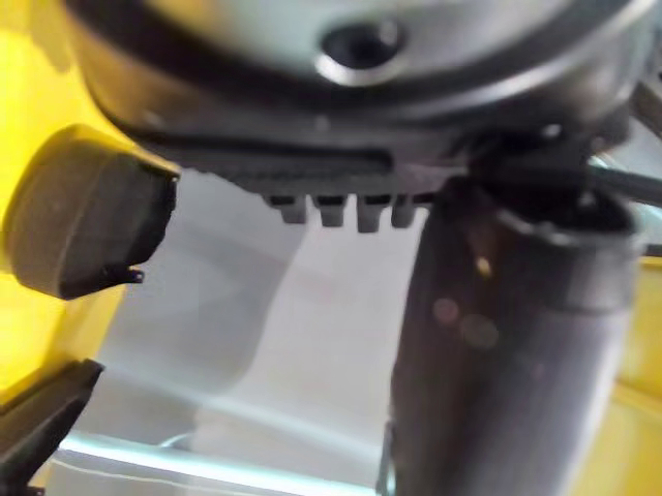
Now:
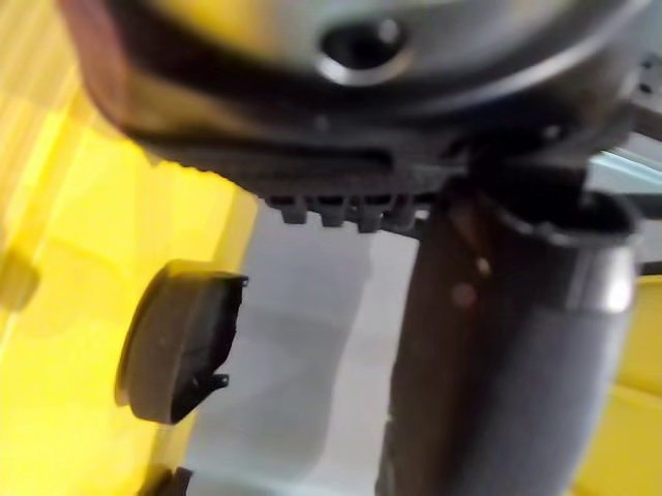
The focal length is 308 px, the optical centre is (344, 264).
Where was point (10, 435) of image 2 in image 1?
out of view
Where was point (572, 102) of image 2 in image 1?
on the gripper
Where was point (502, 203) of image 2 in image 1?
on the gripper
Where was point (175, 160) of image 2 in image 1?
on the gripper
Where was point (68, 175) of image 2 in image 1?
out of view
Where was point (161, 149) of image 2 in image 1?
on the gripper
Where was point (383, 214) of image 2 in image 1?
on the gripper
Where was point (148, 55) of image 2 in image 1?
on the gripper
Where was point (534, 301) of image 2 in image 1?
on the gripper
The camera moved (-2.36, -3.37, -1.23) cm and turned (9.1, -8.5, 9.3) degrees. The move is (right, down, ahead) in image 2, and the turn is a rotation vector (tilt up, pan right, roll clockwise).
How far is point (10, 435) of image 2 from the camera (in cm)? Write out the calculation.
In image 1: out of view, so can't triangulate
Depth ≈ 13.8 cm
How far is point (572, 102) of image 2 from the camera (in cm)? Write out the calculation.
In image 1: it moves with the camera, so can't triangulate
Depth ≈ 4.6 cm
